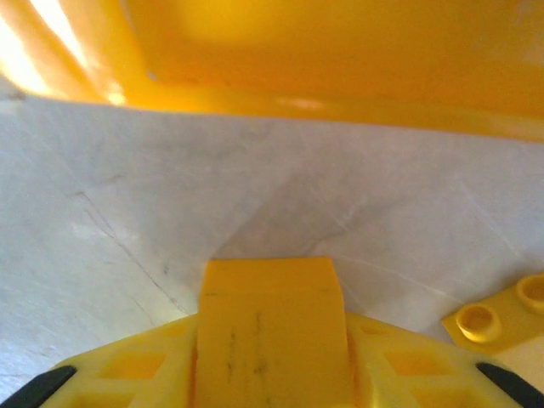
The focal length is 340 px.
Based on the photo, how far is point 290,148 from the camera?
0.072 meters

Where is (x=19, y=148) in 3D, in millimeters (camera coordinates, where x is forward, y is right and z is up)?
(71, -53, 12)

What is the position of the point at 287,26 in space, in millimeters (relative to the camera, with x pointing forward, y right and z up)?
(62, 4, 33)

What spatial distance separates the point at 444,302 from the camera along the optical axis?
0.301ft

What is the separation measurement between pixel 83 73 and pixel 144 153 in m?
0.019

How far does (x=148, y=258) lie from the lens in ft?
0.273

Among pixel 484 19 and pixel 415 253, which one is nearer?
pixel 484 19

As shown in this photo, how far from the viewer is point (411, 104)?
69 mm

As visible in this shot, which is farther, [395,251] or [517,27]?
[395,251]

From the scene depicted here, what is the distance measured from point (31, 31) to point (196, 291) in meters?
0.066

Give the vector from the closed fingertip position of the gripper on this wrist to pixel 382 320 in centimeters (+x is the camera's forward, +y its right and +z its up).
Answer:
(0.1, 3.1, 0.3)

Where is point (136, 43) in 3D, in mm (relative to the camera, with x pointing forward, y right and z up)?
(63, -25, 31)

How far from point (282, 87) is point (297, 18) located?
0.041 feet

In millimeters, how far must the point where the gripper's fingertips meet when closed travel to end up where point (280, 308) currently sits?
22

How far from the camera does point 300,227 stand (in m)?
0.080

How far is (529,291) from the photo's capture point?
3.30 inches

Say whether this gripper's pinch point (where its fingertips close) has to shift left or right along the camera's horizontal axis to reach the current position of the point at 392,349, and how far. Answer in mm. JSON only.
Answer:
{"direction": "right", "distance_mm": 24}

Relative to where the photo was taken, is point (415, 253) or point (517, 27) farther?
point (415, 253)

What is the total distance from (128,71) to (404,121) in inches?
2.24

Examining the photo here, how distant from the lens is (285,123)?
70 millimetres

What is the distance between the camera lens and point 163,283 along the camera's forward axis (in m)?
0.087

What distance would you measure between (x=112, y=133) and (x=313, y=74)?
43mm

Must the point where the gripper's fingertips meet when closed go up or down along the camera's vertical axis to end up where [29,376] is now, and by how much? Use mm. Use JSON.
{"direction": "down", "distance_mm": 17}

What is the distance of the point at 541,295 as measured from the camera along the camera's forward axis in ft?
0.269

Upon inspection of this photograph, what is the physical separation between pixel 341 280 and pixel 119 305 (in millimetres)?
60
